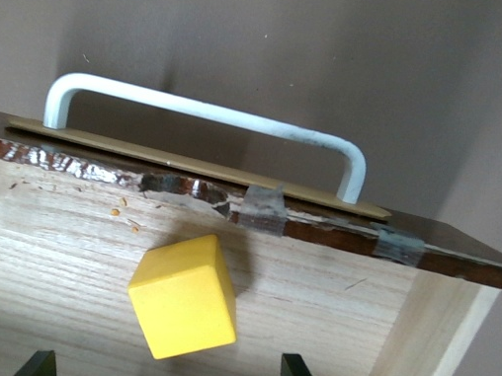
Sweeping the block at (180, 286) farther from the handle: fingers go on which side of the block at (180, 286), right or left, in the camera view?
Left.
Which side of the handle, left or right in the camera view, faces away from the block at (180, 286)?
Left.
